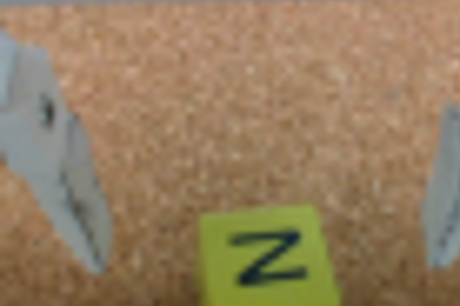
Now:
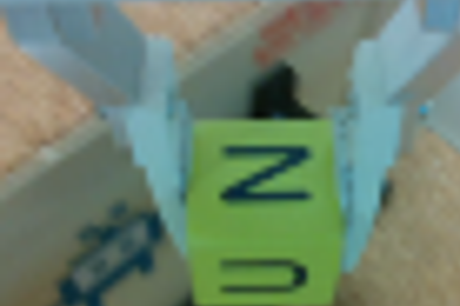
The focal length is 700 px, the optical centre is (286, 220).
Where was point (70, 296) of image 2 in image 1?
out of view
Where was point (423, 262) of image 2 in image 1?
out of view
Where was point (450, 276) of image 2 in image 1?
out of view
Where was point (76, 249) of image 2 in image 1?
out of view
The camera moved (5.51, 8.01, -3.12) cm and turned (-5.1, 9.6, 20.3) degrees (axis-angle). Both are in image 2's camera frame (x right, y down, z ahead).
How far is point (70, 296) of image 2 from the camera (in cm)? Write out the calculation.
Same point in image 1: out of view, so can't triangulate
Estimated depth ≈ 31.6 cm
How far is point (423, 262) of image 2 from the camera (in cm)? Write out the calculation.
Same point in image 1: out of view, so can't triangulate
Estimated depth ≈ 46.4 cm
